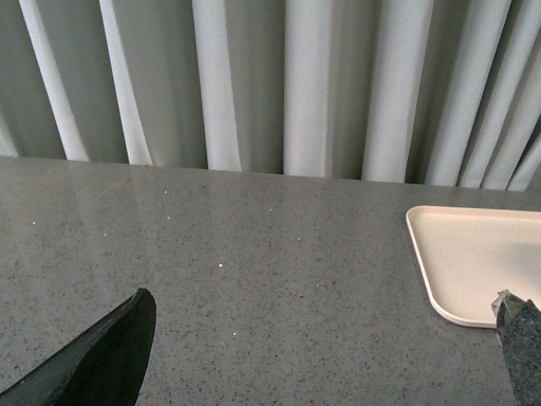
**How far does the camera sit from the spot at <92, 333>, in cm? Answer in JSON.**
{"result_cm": 8}

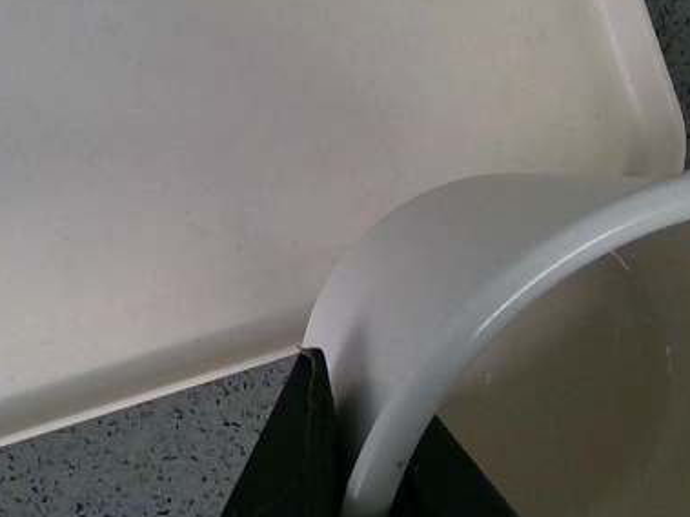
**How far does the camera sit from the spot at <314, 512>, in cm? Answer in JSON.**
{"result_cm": 7}

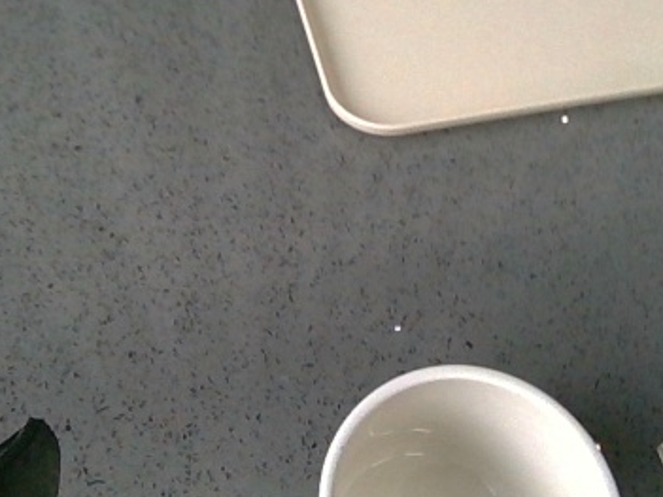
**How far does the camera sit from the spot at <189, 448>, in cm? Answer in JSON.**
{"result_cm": 31}

